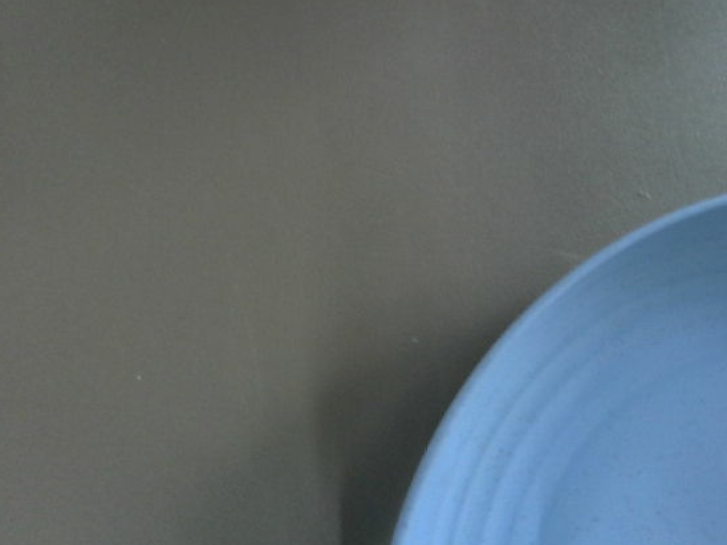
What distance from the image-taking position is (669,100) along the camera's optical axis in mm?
174

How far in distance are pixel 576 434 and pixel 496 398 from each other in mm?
32

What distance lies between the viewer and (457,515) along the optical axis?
15.8 cm

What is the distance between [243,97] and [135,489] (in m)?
0.10

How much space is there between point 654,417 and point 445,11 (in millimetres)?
127

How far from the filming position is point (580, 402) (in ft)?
0.55

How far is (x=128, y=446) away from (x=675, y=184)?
16.5 centimetres

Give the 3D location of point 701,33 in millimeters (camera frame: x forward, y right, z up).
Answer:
(175, 98, 70)

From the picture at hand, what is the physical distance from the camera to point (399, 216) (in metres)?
0.17

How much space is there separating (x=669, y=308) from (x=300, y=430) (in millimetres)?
106

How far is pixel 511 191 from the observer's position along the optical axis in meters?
0.17

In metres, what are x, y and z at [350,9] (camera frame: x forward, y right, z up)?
(0.165, -0.003, 0.070)

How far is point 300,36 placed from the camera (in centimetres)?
16.4

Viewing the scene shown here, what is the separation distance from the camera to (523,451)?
0.542 feet

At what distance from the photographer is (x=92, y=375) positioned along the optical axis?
15.9 centimetres

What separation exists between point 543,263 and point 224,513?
0.11 metres

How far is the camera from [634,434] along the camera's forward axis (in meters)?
0.17

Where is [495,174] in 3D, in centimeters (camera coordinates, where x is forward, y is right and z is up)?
(16.9, 3.6, 2.7)
